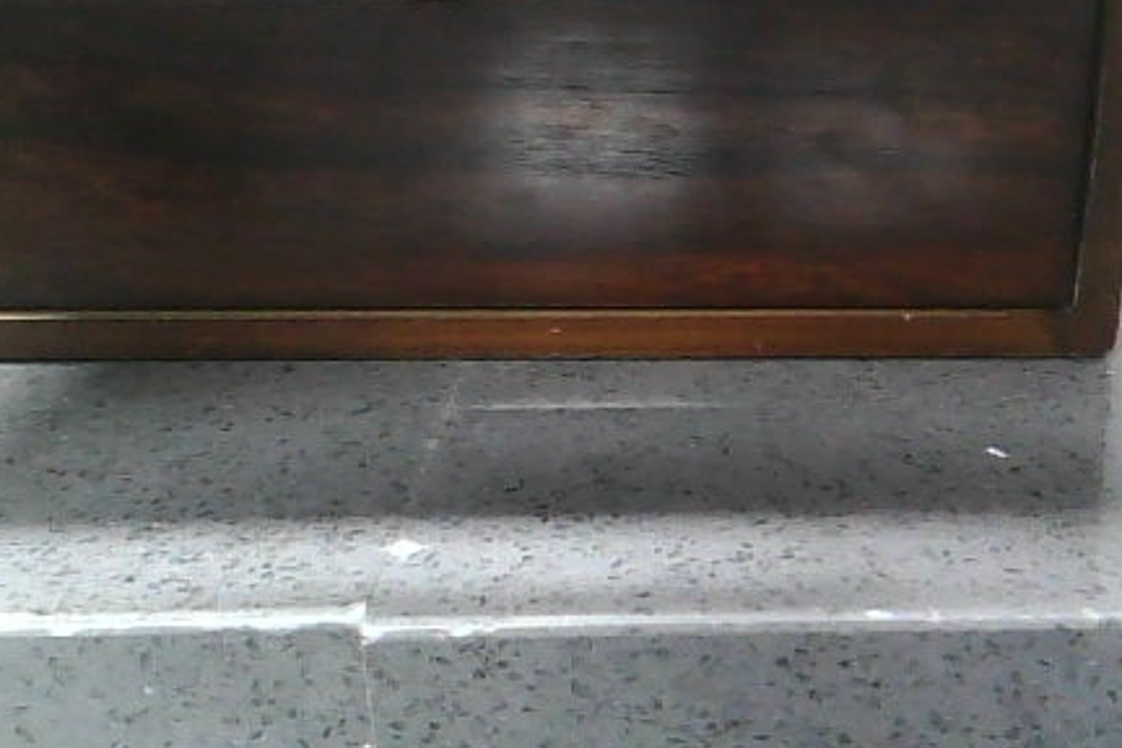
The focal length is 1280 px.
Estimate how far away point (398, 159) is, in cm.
32.5
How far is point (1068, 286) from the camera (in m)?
0.34
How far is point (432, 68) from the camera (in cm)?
31.7
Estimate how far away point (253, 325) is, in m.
0.34
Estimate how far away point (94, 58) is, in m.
0.32
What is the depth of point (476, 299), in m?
0.34
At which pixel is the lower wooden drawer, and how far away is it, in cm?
(731, 146), 32.7 cm
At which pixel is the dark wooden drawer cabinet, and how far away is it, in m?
(138, 107), 0.322 m
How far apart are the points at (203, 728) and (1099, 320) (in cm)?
23.8
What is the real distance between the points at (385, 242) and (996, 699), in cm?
19.2
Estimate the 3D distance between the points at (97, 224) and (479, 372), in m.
0.10
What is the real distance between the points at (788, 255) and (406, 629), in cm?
14.9
